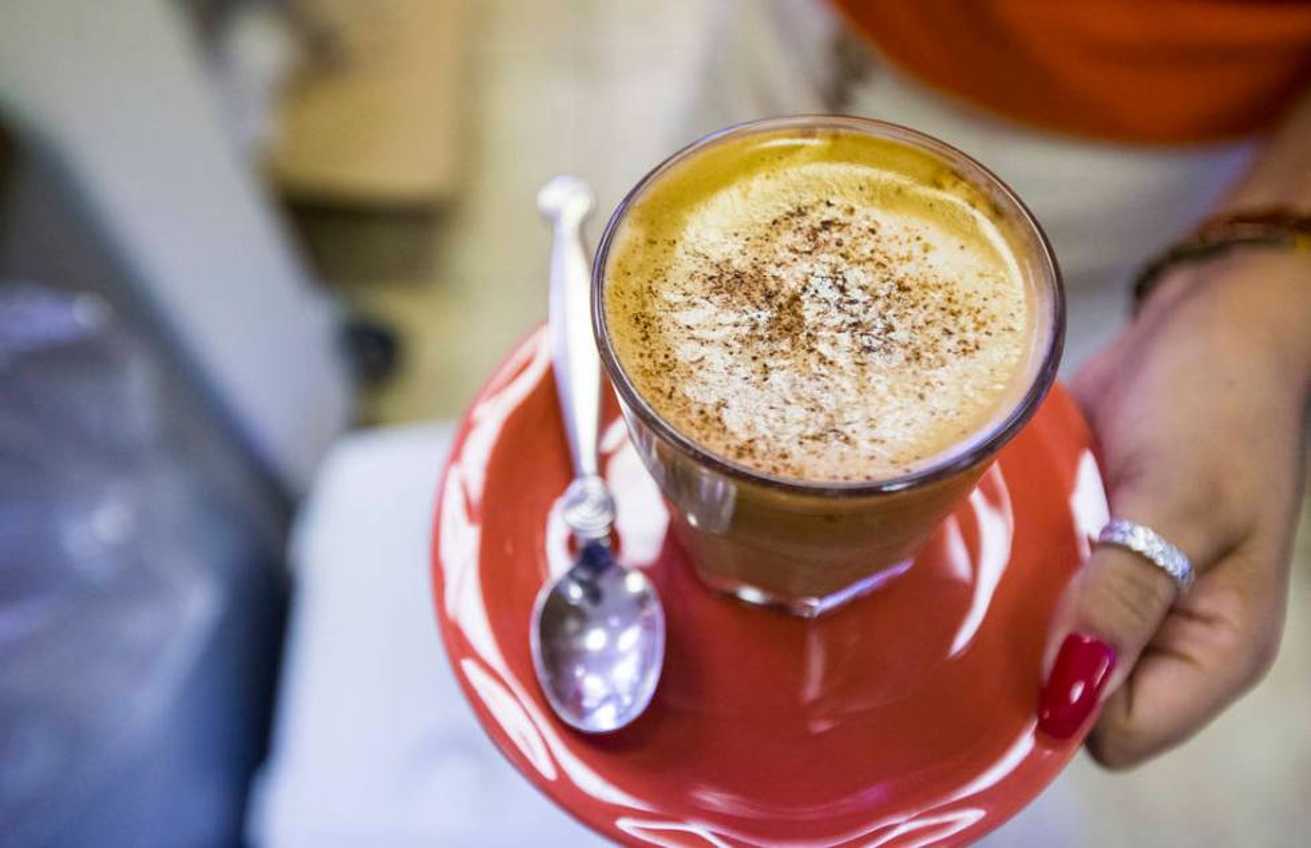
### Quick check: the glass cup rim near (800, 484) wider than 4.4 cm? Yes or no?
yes

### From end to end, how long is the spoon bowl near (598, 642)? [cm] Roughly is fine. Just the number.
4

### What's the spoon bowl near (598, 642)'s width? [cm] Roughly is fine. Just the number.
3

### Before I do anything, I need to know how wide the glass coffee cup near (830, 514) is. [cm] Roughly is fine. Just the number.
8

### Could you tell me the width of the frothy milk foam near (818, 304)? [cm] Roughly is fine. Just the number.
8

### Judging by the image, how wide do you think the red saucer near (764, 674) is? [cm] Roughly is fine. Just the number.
13

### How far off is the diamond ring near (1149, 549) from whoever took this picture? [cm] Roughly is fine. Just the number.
27

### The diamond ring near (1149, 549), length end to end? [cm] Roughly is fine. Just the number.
2

